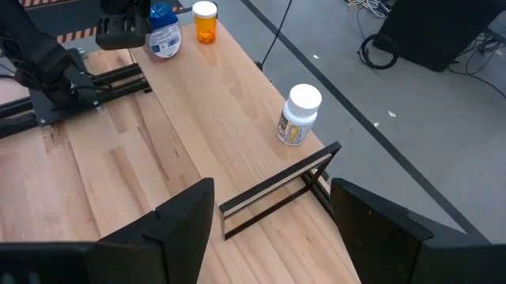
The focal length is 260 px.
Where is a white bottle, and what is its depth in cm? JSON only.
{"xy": [299, 113], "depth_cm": 34.9}
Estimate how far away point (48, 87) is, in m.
0.504
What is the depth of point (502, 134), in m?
1.800
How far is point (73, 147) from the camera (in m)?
0.539
